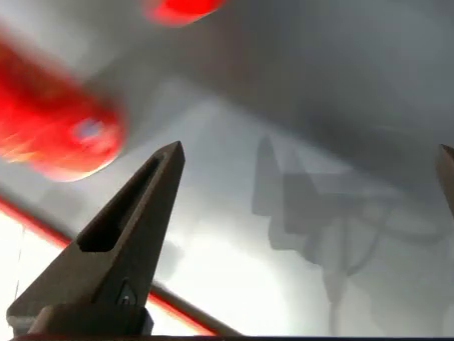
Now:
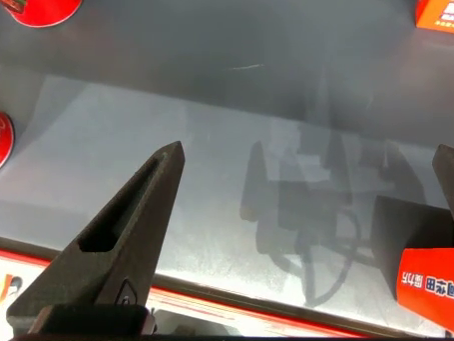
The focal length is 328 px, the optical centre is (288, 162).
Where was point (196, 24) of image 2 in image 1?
[331, 52]
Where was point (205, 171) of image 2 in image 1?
[310, 226]
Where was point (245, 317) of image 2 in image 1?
out of view
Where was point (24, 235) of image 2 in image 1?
hidden
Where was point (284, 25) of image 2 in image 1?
[429, 78]
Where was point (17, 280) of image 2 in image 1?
hidden
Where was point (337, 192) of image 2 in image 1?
[449, 290]
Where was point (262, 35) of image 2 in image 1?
[402, 84]
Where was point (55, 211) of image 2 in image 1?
hidden
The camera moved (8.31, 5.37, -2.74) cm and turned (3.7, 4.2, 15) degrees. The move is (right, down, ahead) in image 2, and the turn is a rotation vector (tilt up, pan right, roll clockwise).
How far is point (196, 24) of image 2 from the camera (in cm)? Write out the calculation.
Match in image 1: (331, 52)
Lens distortion: small
With the camera's turn undone = (331, 52) rotated by (-3.7, -4.2, -15) degrees = (280, 71)
Parallax in x = 280 - 196 = 84 px
Pixels from centre = 280 - 288 = -8 px
Depth = (focal length · move right - pixels from centre · move ahead) / parallax = (328 · 8.31 - (-8) · (-2.74)) / 84 = (2725.68 - 21.92) / 84 = 2703.76 / 84 = 32.2 cm
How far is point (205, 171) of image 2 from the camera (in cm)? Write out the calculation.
Match in image 1: (310, 226)
Lens distortion: small
With the camera's turn undone = (310, 226) rotated by (-3.7, -4.2, -15) degrees = (305, 243)
Parallax in x = 305 - 205 = 100 px
Pixels from centre = 305 - 288 = 17 px
Depth = (focal length · move right - pixels from centre · move ahead) / parallax = (328 · 8.31 - 17 · (-2.74)) / 100 = (2725.68 - (-46.58)) / 100 = 2772.26 / 100 = 27.7 cm
